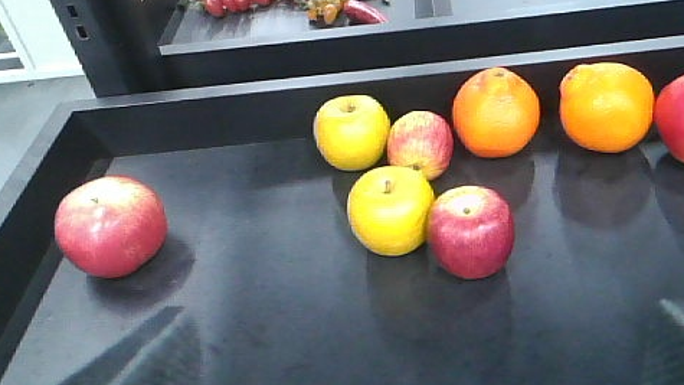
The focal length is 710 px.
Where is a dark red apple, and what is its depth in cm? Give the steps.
Pixel: (111, 221)
Edge pixels: (83, 183), (139, 267)
Span in the image = √((139 − 83)² + (267 − 183)²) = 101 px
Actual span ≈ 9.2 cm
Distance from the camera = focal length × actual span ÷ span in the image = 710 × 9.2 ÷ 101 = 64.7 cm
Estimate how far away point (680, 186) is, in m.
0.693
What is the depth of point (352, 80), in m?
0.778
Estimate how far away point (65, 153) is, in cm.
76.1
